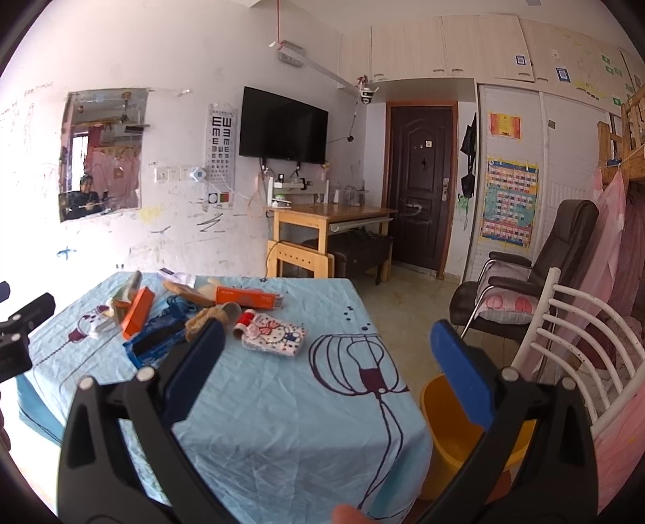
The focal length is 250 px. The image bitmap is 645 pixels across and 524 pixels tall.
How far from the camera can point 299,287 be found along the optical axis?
1.581 feet

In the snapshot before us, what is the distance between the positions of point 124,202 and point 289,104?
149.8 cm

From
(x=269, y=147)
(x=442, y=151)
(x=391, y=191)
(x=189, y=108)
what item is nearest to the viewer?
(x=189, y=108)

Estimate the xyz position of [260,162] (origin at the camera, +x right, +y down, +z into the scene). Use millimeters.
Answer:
(-523, -733, 1821)

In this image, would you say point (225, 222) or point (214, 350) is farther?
point (225, 222)

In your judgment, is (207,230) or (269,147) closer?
(207,230)

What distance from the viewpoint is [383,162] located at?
2792 mm

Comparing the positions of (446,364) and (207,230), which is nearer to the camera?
(446,364)

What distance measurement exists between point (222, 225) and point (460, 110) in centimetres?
259.7

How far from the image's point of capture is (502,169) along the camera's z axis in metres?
1.57

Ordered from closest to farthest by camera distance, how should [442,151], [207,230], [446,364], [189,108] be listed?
[446,364], [189,108], [207,230], [442,151]

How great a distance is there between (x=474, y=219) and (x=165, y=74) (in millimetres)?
2579

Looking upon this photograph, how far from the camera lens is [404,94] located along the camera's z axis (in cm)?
221.0

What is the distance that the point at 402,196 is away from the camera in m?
2.81

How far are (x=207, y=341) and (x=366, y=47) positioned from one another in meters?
2.93

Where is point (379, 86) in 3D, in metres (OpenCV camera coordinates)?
(0.542, -1.747, 2.092)

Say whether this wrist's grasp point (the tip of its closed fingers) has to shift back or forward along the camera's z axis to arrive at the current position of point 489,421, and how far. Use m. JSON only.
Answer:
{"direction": "back", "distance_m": 0.078}

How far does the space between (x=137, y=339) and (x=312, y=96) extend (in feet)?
7.93

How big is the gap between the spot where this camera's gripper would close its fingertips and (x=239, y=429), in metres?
0.14

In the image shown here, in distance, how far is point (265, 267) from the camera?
6.896 feet

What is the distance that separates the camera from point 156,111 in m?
1.09

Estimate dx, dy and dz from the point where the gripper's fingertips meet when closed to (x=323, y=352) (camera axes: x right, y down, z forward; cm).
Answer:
(-0.5, 8.4, 16.6)

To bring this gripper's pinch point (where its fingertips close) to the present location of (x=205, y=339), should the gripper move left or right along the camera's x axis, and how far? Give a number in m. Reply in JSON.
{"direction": "left", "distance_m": 0.050}

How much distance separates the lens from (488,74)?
1.33 metres

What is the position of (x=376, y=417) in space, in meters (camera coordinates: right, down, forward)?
(0.047, 0.154, 0.196)

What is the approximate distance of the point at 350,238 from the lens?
2.11 metres

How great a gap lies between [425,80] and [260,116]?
152.6 centimetres
